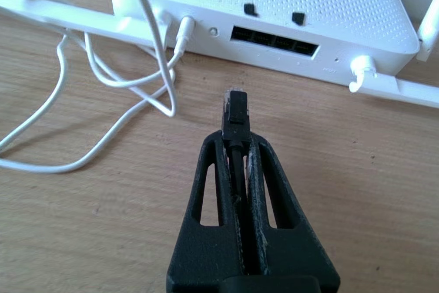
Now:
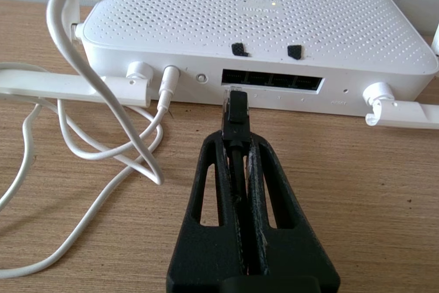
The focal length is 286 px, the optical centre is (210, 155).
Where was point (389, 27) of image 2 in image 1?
[384, 8]
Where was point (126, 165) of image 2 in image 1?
[143, 98]
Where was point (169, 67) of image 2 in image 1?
[186, 17]
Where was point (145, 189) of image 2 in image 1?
[157, 120]
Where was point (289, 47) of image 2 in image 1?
[293, 14]
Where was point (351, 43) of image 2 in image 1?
[348, 18]
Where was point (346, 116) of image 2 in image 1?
[334, 84]
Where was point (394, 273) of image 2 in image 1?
[350, 206]
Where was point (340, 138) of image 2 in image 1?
[326, 101]
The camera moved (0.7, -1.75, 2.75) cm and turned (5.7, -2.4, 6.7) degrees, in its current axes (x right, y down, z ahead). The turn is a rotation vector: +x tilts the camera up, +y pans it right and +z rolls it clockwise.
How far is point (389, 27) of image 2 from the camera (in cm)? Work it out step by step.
Match in image 1: (384, 8)
Lens distortion: small
Without the rotation = (384, 8) rotated by (-5.7, 2.4, -6.7) degrees = (375, 20)
Parallax in x = 375 - 389 = -14 px
Pixels from centre = 375 - 210 = 165 px
Depth = (focal length * move right - pixels from centre * move ahead) / parallax = (286 * 0.7 - 165 * 2.75) / (-14) = (200.2 - 453.75) / (-14) = -253.55 / (-14) = 18.1 cm
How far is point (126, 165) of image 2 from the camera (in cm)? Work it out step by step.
Match in image 1: (143, 98)
Lens distortion: small
Without the rotation = (143, 98) rotated by (-5.7, 2.4, -6.7) degrees = (152, 135)
Parallax in y = 135 - 165 = -30 px
Pixels from centre = 135 - 155 = -20 px
Depth = (focal length * move down - pixels from centre * move ahead) / parallax = (286 * (-1.75) - (-20) * 2.75) / (-30) = (-500.5 - (-55)) / (-30) = -445.5 / (-30) = 14.8 cm
